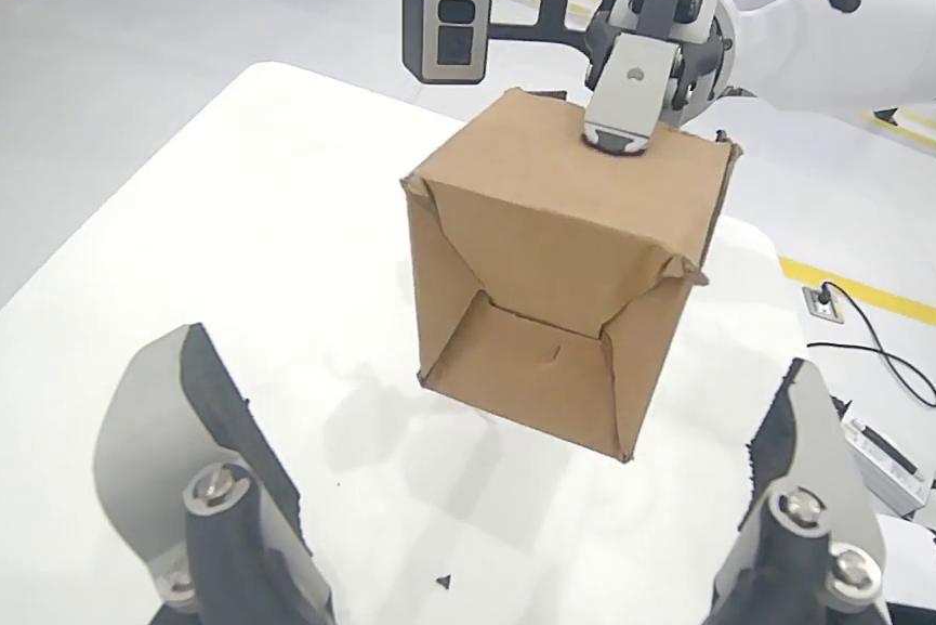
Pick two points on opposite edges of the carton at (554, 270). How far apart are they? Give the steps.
Physical size ≈ 7.4 cm
Edges: (410, 233), (684, 304)
Size in the image = √((684 - 410)² + (304 - 233)²) = 283 px
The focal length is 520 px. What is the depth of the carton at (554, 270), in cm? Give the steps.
Distance from the camera = focal length · physical size / size in the image = 520 · 7.4 / 283 = 13.6 cm
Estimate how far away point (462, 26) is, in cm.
22.6
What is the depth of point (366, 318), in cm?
36.3
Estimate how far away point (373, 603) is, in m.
0.257
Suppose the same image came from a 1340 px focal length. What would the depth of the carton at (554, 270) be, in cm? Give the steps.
Distance from the camera = focal length · physical size / size in the image = 1340 · 7.4 / 283 = 35.0 cm
